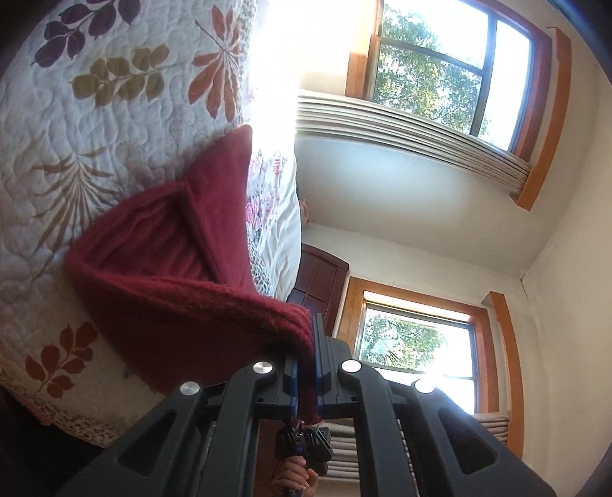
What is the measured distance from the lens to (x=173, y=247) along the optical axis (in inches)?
8.94

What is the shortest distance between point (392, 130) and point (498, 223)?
4.623 feet

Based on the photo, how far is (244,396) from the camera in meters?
0.06

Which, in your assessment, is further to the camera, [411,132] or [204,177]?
[411,132]

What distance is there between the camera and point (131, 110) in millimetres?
135

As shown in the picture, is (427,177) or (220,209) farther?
(427,177)

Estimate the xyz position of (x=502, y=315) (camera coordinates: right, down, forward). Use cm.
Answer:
(173.2, 56.0, 148.1)

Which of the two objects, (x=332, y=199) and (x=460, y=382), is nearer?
(x=460, y=382)

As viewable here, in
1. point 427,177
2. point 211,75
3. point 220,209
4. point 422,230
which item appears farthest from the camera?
point 422,230

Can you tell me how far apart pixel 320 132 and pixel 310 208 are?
2.690 feet

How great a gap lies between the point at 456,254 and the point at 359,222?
3.641 ft

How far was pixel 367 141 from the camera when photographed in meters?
1.61

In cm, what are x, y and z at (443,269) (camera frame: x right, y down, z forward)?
(136.4, 19.8, 206.7)

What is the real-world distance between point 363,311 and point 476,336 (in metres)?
1.10

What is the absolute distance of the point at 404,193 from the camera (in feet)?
6.26

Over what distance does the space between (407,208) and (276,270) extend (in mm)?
1412

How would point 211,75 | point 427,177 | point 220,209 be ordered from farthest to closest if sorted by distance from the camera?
point 427,177
point 220,209
point 211,75

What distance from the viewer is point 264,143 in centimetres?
91.8

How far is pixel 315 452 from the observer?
35.0 centimetres

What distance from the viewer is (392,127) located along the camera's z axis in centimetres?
147.5

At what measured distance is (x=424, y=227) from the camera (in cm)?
207.8

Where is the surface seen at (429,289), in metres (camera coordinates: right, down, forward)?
(1.092, 0.355, 1.872)

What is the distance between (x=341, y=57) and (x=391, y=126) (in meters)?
0.65
